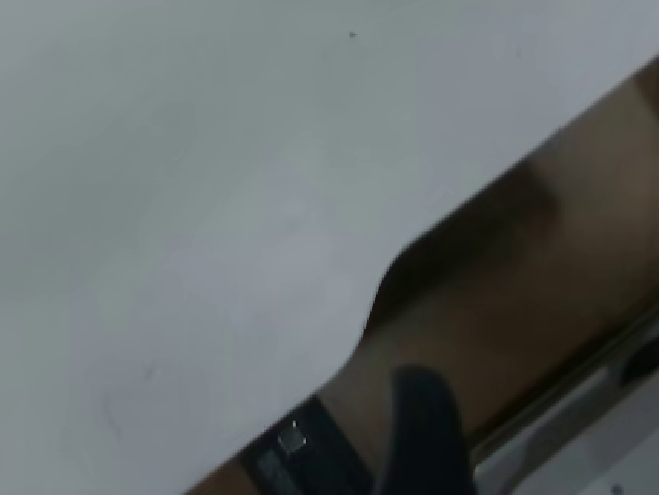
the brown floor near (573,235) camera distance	66.9cm
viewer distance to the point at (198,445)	36.2cm
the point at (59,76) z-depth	39.7cm
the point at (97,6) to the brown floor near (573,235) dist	39.0cm
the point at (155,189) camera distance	38.7cm
